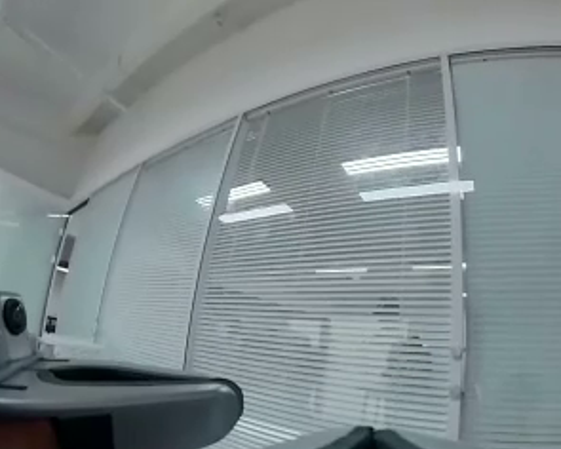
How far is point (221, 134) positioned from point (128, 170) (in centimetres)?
111.2

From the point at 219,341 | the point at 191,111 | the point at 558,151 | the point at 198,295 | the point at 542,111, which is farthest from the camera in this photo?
the point at 191,111

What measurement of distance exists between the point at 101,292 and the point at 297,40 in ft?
6.668

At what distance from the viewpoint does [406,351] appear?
2.230ft

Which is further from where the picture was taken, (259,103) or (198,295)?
(259,103)

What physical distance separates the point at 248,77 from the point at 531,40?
1.535 meters

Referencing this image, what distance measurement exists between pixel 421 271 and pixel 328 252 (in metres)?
0.329

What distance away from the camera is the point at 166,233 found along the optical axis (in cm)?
163.8

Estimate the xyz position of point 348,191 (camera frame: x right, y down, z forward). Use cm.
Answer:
(24.0, -12.4, 102.8)

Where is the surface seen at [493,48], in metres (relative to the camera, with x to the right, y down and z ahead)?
(0.778, -0.765, 0.902)

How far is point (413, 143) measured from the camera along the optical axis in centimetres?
95.5

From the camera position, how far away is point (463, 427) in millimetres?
501

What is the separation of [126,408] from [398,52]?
1.521 meters

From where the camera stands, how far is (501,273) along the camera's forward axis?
60.7 centimetres

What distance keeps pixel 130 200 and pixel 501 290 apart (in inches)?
90.57

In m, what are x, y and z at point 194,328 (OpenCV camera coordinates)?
(-0.386, 0.431, 1.222)

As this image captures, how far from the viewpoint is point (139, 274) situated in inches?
65.31

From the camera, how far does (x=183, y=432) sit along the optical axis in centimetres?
10.5

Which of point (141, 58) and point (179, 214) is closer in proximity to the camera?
point (179, 214)

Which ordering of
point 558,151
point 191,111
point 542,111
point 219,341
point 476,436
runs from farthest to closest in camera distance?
1. point 191,111
2. point 219,341
3. point 542,111
4. point 558,151
5. point 476,436

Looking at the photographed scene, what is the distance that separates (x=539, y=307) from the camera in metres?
0.510

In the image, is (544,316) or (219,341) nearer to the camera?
(544,316)

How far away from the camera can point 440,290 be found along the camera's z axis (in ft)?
2.277
